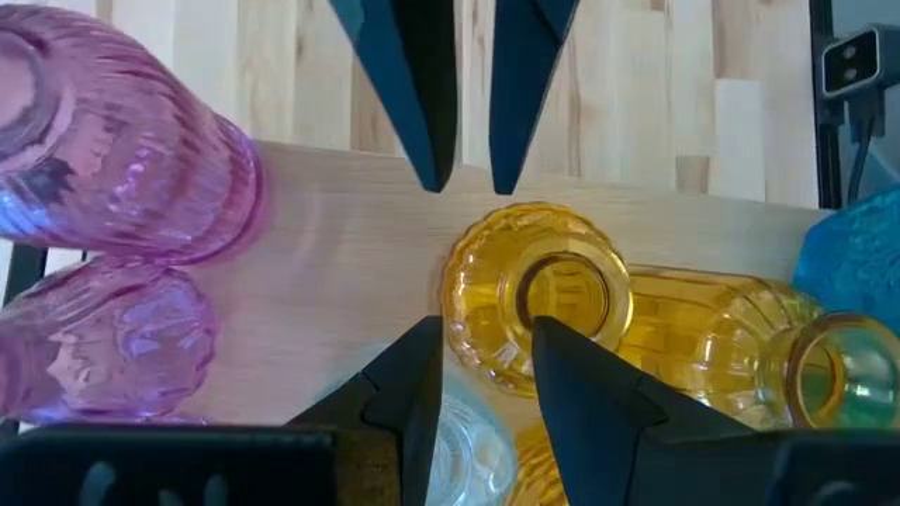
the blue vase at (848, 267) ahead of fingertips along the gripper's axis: 85 mm
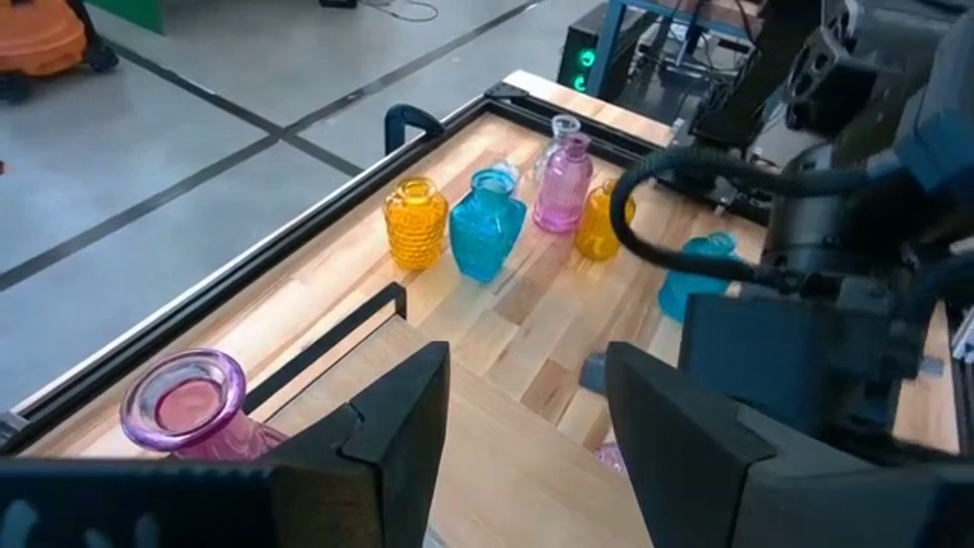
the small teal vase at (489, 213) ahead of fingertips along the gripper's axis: 413 mm
